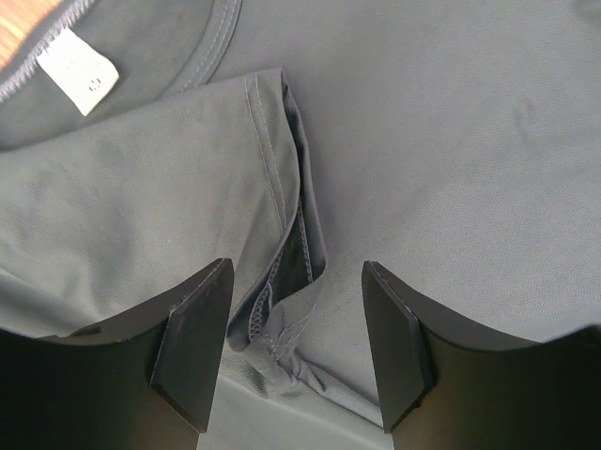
Longest visible extent of the white label (mm)? Digits only.
32

I'd like the distance from the camera to the white label. Give it in mm. Digits only.
160

How wide should I open the fingers to get around the white label (mm)? Digits only.
22

